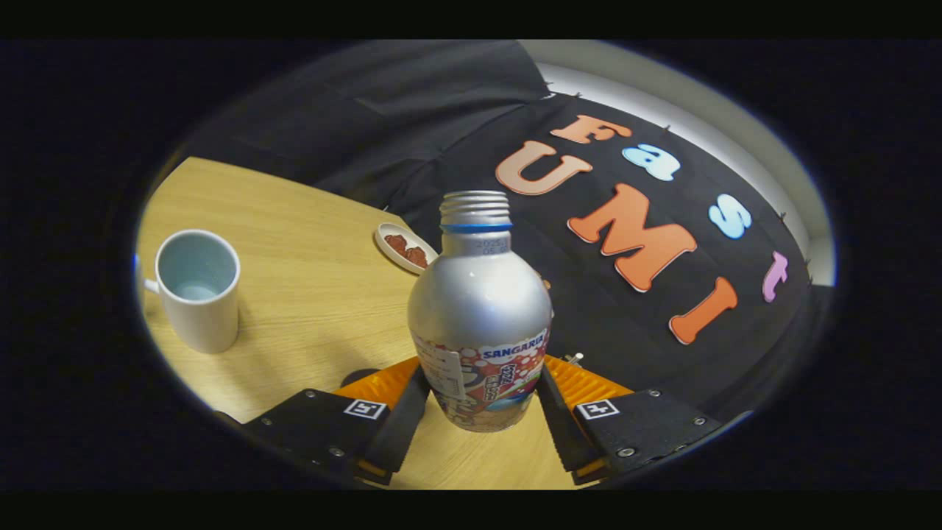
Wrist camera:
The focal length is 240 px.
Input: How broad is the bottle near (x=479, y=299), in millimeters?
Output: 62
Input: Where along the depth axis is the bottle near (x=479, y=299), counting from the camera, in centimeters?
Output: 8.8
